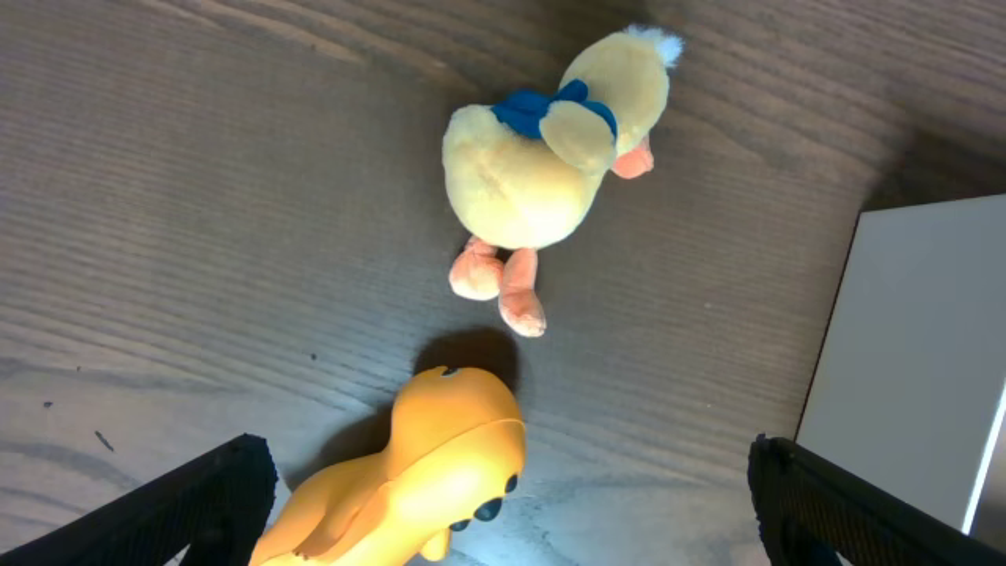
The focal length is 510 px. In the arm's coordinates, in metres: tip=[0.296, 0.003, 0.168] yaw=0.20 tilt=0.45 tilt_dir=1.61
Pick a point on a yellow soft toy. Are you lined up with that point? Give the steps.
Yellow soft toy: at (536, 147)
Going straight down, the gripper lands at: (478, 342)
Offset right in the picture ≈ 0.021 m
Offset up in the picture ≈ 0.088 m
Picture right, in the arm's axes = (cos(yaw), sin(yaw)) = (cos(0.20), sin(0.20)) = (0.980, 0.199)
Picture up, in the arm's axes = (-sin(yaw), cos(yaw)) = (-0.199, 0.980)
Move = offset right × picture right + offset up × picture up = 0.021 × (0.980, 0.199) + 0.088 × (-0.199, 0.980) = (0.003, 0.090) m
Target = tip + move = (0.296, 0.003) + (0.003, 0.090) = (0.299, 0.093) m
Length of the move = √(0.003² + 0.090²) = 0.090 m
Lined up (within 0.02 m)? 0.090 ≥ 0.02, so no
